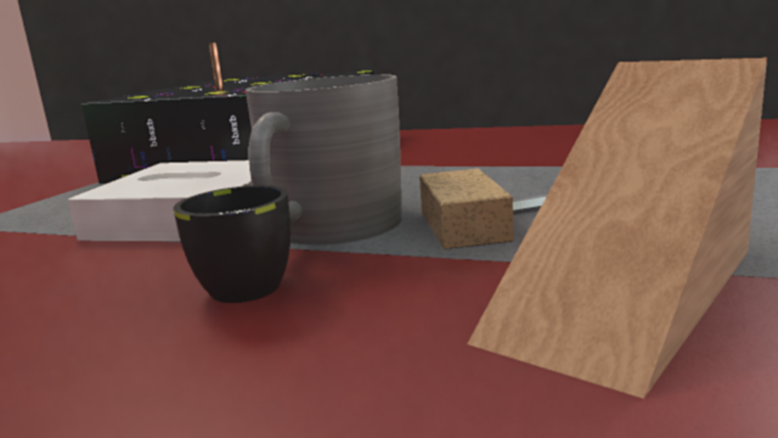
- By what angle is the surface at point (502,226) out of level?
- 90°
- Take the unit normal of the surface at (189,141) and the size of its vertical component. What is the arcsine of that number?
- 0°
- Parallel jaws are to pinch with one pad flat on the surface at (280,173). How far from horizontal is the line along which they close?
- 2°
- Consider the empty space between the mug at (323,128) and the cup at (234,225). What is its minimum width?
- 0.5 cm
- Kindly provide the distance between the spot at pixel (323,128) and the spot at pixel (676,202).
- 17.3 cm
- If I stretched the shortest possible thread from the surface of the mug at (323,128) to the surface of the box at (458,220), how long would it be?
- 1.2 cm
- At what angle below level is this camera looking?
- 17°
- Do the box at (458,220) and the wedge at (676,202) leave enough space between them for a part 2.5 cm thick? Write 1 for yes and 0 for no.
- 1
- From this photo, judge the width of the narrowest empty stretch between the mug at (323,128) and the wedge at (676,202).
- 10.8 cm
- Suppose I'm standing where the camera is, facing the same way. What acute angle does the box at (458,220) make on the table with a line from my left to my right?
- 84°
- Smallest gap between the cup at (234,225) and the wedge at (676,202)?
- 9.6 cm
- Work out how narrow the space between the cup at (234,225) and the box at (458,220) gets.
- 7.7 cm
